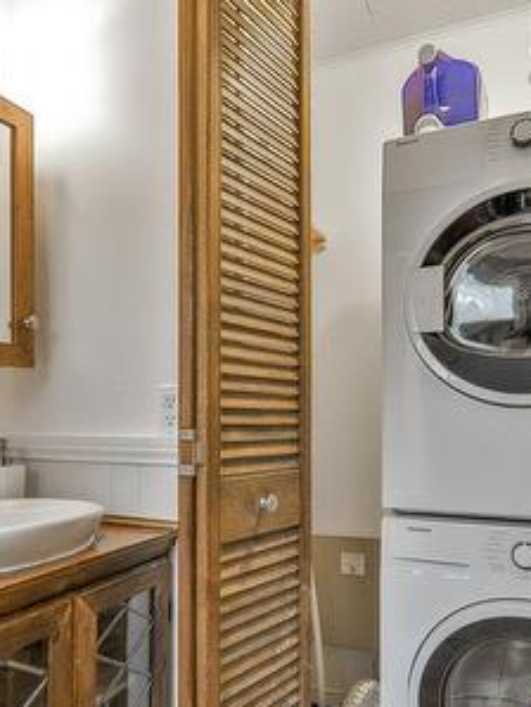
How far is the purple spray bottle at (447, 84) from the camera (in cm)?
175.4
